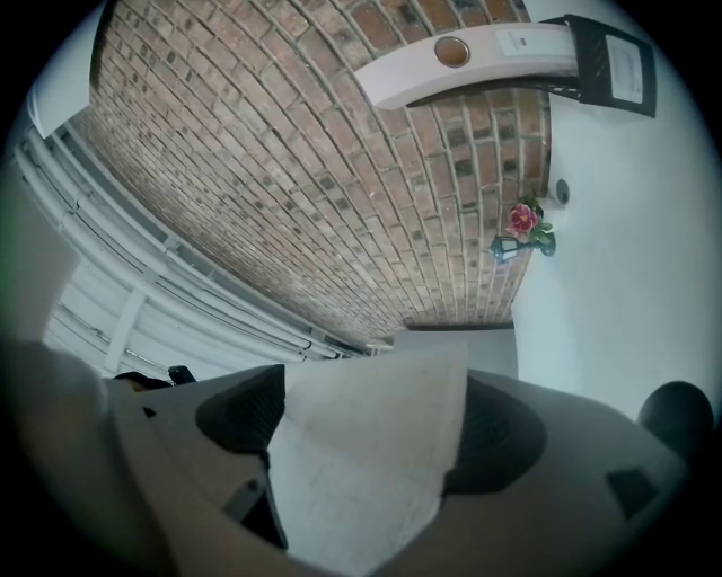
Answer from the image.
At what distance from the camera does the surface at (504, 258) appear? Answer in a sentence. Seen from the camera, the surface at (504, 258) lies at a depth of 38.4 centimeters.
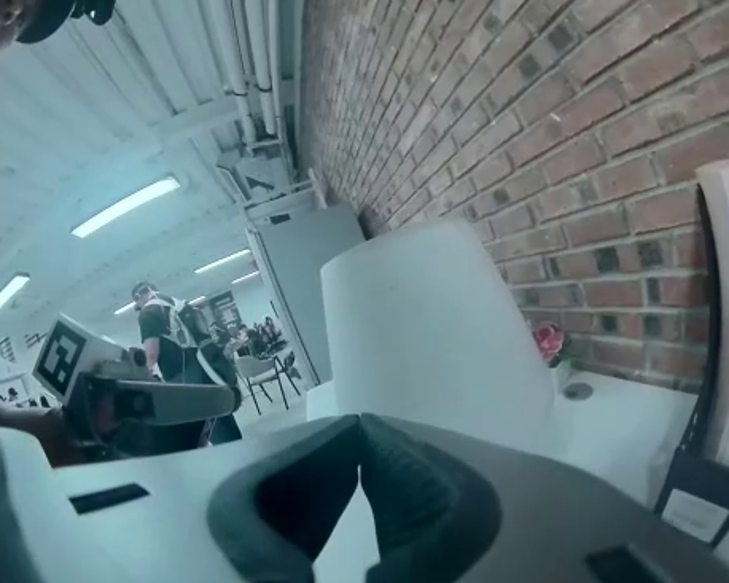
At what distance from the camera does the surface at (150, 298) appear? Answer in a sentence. Seen from the camera, the surface at (150, 298) lies at a depth of 153.3 centimeters.
